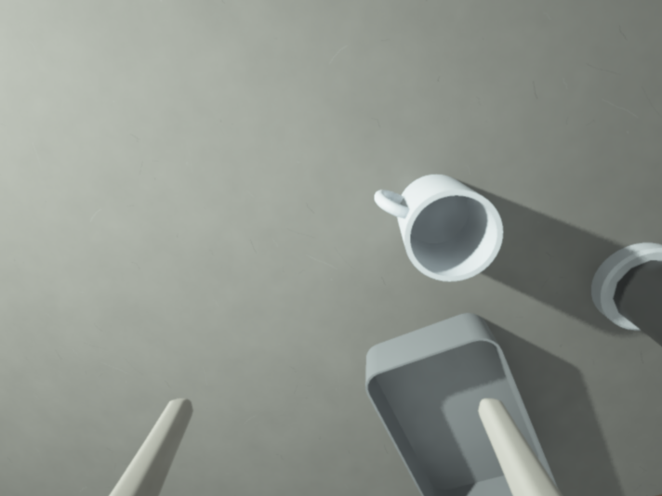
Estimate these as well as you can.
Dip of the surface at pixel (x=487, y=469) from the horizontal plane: 0 degrees
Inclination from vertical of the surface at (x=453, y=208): 90 degrees
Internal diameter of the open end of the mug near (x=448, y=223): 6.7 cm
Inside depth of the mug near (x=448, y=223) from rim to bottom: 9.0 cm
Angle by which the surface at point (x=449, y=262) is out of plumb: 0 degrees
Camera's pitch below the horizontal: 71 degrees
